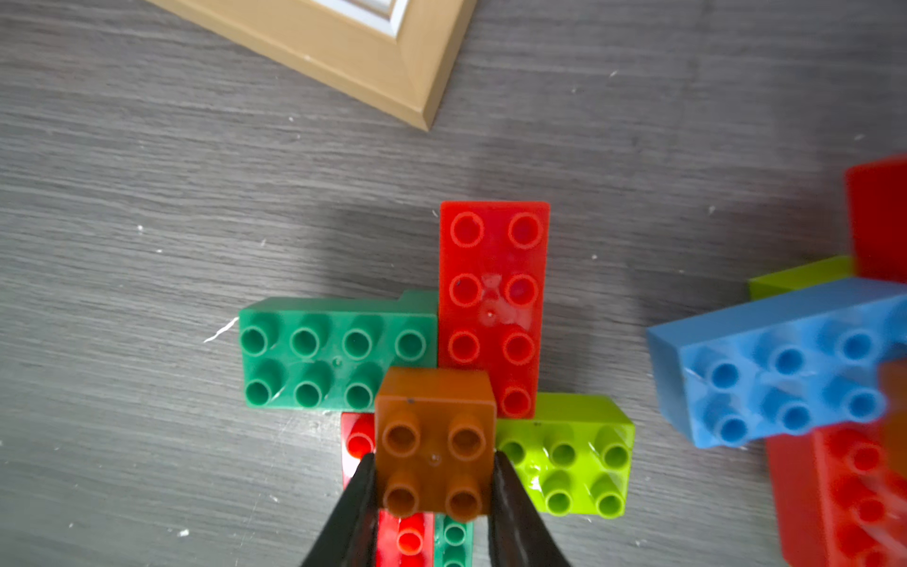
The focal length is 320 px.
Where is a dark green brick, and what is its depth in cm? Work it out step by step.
Position in the image: (333, 354)
Edges: (242, 359), (437, 348)
Size in the image = sqrt((437 - 242)^2 + (359 - 348)^2) = 195 px
Real size: about 6.3 cm
Distance = focal length * real size / size in the image = 320 * 6.3 / 195 = 10.3 cm
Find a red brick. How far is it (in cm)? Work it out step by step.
Position in the image: (492, 295)
Edges: (439, 309), (543, 310)
Size in the image = sqrt((543 - 439)^2 + (310 - 309)^2) = 104 px
Real size: about 3.1 cm
Distance = focal length * real size / size in the image = 320 * 3.1 / 104 = 9.5 cm
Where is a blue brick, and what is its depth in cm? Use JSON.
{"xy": [784, 362], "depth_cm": 9.1}
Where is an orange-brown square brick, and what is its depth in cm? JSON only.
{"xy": [433, 441], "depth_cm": 8.1}
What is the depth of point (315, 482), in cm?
16.2
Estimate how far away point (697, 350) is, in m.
0.09
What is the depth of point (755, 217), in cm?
11.9
